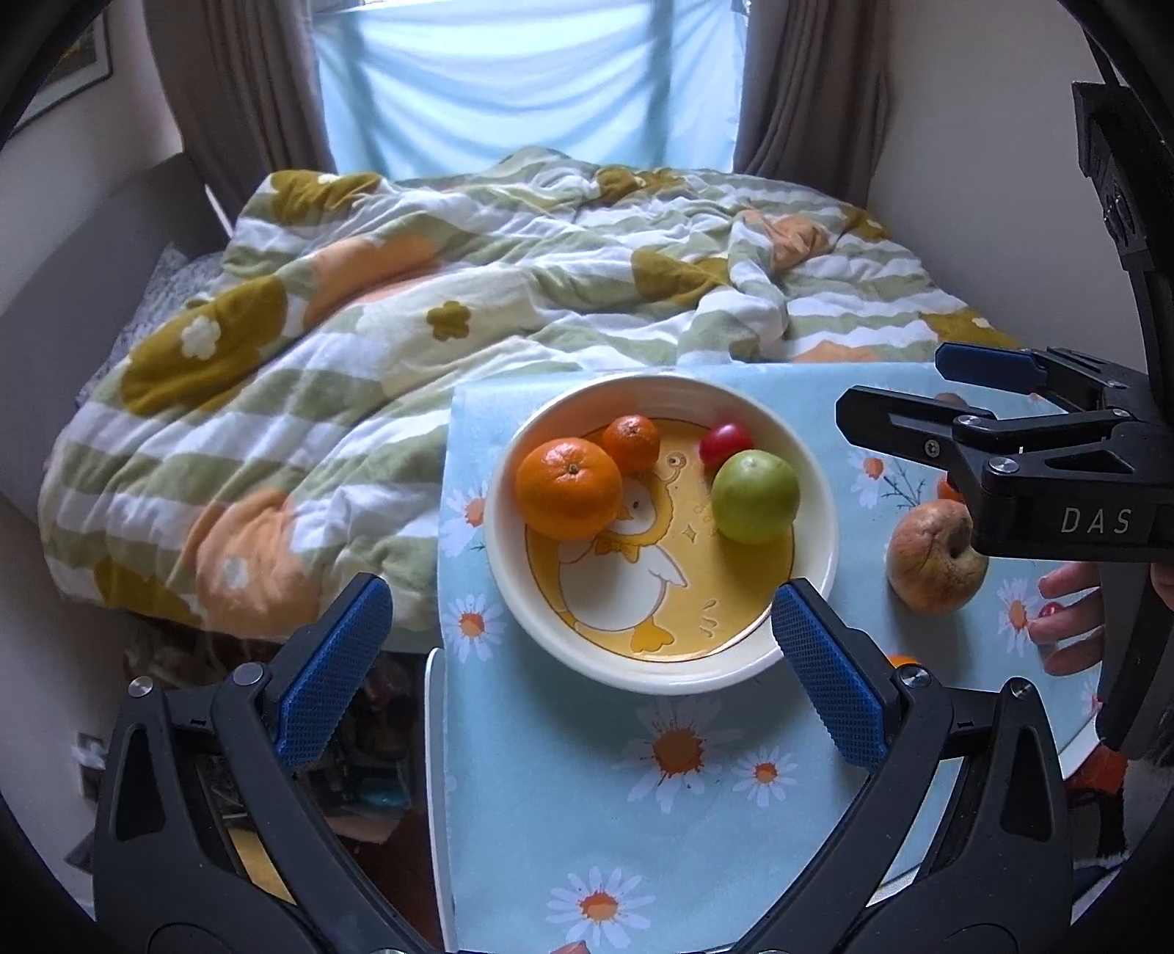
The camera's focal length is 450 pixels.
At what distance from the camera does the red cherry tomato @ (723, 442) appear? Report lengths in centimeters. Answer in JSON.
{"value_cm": 27.3}
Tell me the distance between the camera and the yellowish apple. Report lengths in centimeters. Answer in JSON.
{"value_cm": 19.1}
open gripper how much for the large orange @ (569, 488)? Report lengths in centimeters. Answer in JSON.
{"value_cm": 5.7}
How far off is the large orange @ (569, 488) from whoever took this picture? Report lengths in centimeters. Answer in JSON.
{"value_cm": 23.0}
